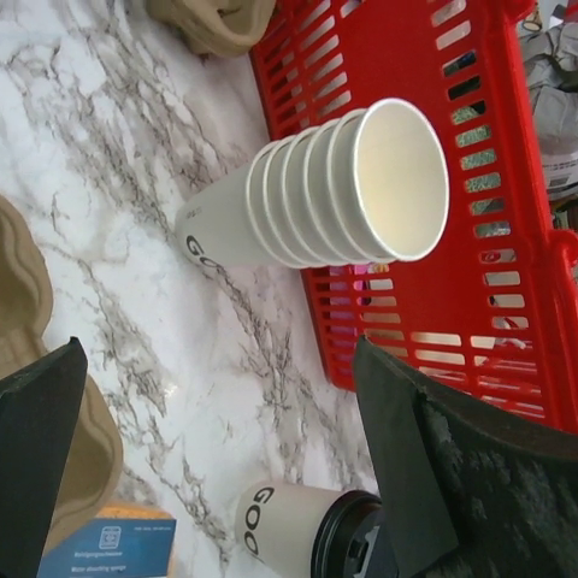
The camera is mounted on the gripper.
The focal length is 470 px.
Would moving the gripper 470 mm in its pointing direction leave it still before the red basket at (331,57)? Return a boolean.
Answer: False
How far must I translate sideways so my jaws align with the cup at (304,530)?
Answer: 54 mm to the right.
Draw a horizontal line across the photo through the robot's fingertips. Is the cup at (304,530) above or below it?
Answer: Below.
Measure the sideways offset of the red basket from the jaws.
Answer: 85 mm to the right.
